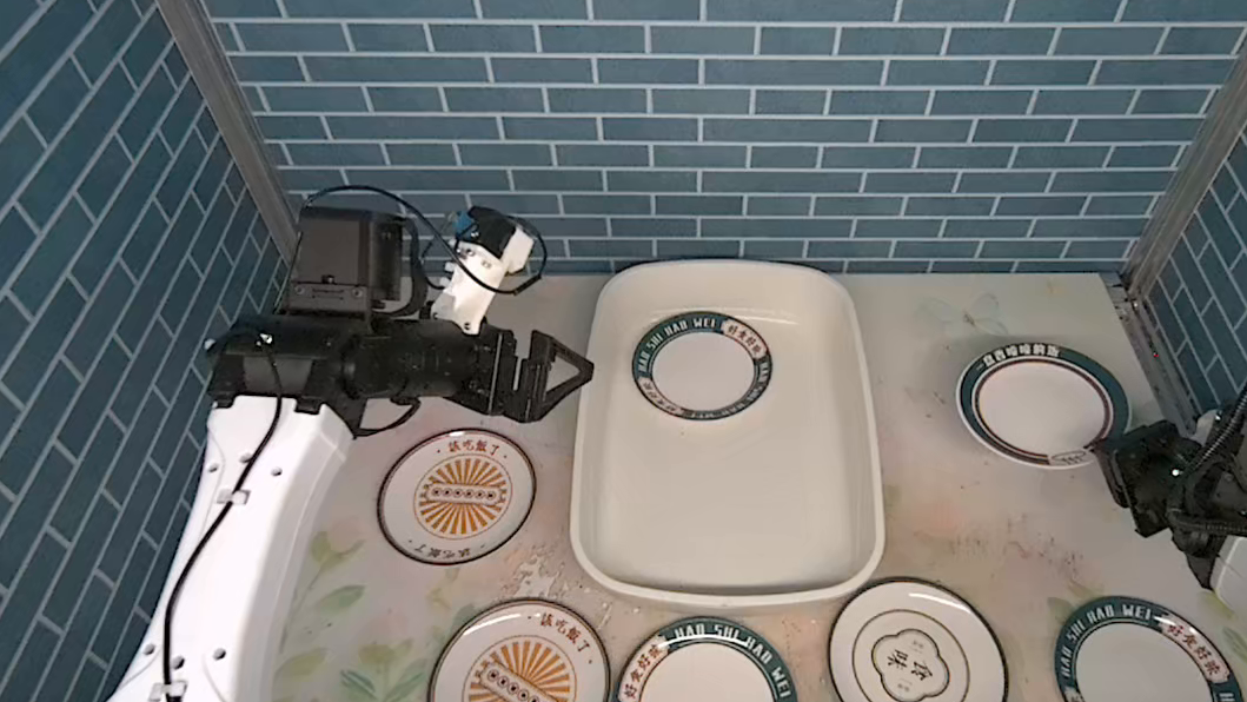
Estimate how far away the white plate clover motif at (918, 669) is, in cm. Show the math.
Actual span ≈ 18.4 cm
Edge pixels: (827, 669), (1008, 669)
Span in pixels = 1008 − 827 = 181 px
Focal length ≈ 870 px
Depth = focal length × actual span / span in pixels = 870 × 18.4 / 181 = 88.4 cm
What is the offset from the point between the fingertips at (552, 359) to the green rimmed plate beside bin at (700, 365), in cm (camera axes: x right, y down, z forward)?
12.7, 0.9, 39.0
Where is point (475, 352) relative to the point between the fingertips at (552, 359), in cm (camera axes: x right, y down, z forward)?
-4.2, -0.6, -9.3
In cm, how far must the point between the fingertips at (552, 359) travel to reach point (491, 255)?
12.3
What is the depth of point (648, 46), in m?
0.995
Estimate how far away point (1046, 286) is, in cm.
123.9
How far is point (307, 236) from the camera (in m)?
0.554
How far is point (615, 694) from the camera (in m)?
0.850
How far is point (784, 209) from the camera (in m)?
1.181
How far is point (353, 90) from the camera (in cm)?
103.6
